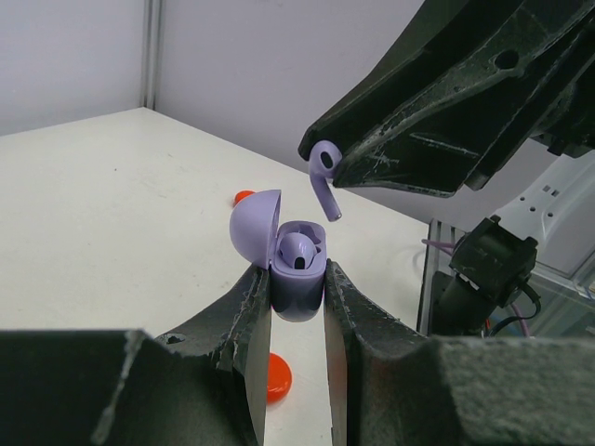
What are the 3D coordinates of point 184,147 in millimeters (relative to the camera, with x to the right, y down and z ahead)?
(-228, -160, 732)

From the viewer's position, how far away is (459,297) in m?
0.461

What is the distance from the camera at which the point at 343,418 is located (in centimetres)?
7.8

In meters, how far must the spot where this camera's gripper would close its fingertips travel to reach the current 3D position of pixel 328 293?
0.036

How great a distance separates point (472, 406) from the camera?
0.098 ft

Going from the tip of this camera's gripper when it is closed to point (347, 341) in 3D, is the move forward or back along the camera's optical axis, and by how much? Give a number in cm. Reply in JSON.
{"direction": "back", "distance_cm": 7.6}

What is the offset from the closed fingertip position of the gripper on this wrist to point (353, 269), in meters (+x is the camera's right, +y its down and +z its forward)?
(0.081, 0.045, 0.385)

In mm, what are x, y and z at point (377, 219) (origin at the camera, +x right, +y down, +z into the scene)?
(152, -13, 692)

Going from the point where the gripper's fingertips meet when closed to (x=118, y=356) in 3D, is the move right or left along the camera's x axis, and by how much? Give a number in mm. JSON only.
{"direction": "left", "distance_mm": 17}

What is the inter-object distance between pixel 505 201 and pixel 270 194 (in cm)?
70.5

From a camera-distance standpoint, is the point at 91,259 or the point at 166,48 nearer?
the point at 91,259

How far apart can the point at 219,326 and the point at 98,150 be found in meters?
0.656

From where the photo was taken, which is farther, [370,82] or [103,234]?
[103,234]

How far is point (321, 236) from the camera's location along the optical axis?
144 millimetres

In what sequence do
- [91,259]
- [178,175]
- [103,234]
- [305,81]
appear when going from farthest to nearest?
[305,81] > [178,175] > [103,234] > [91,259]

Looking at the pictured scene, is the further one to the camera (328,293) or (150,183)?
(150,183)

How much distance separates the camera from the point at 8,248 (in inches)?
15.63

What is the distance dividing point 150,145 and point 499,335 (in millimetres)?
669

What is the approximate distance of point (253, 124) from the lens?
0.820m

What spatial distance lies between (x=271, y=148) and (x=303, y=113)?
11.1cm

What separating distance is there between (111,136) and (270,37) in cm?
36.7

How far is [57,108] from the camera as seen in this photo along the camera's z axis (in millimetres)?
679

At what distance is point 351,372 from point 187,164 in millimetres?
657

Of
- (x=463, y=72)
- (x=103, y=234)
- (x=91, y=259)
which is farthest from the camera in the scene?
(x=103, y=234)

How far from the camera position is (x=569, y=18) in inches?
5.17

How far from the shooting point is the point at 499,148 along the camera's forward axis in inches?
6.96

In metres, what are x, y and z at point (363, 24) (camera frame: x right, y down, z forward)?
(0.120, -0.372, 0.665)
